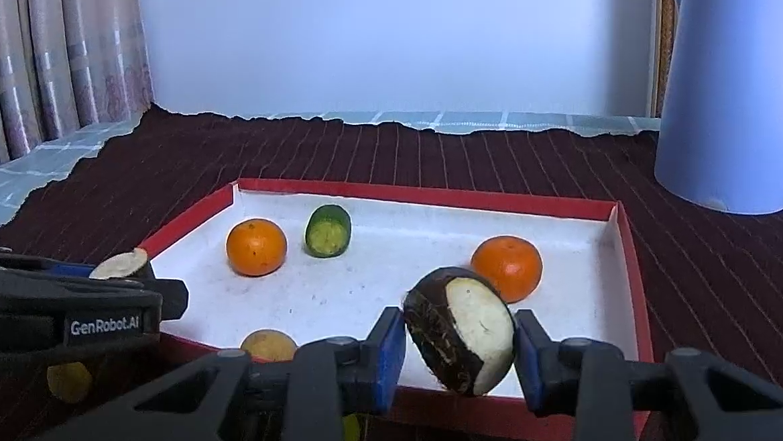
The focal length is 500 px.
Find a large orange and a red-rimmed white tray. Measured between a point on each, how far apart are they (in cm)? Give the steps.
Large orange: pixel (505, 260), depth ~ 28.0 cm
Red-rimmed white tray: pixel (408, 233), depth ~ 36.9 cm
Difference in the image plane ~ 6.4 cm
Depth difference = 36.9 - 28.0 = 8.9 cm
Straight-line distance = sqrt(difference in the image plane**2 + depth difference**2) = sqrt(6.4**2 + 8.9**2) = 11.0 cm
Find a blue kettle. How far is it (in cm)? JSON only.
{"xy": [740, 129], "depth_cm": 37.3}
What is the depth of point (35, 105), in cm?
75.4
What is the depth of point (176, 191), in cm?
46.0
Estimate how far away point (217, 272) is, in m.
0.324
